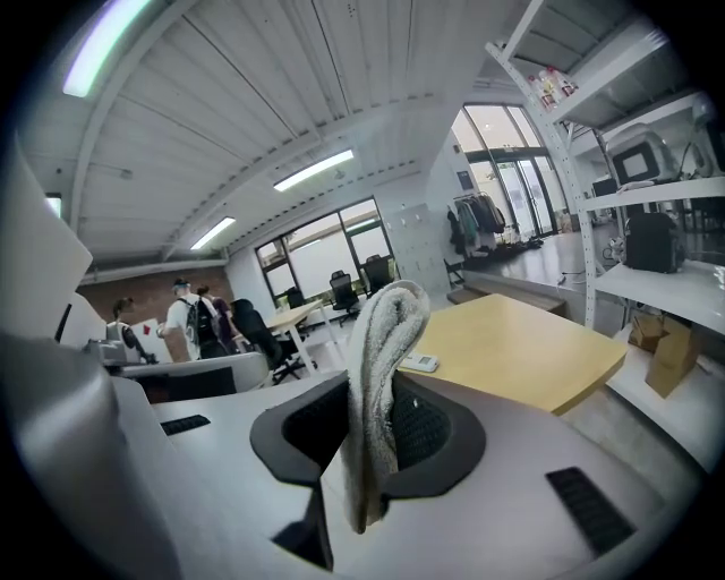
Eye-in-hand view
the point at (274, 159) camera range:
1.730 m
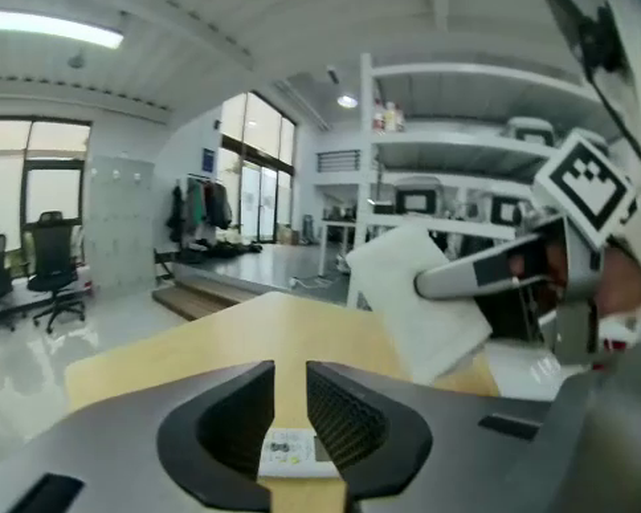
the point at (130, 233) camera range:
1.928 m
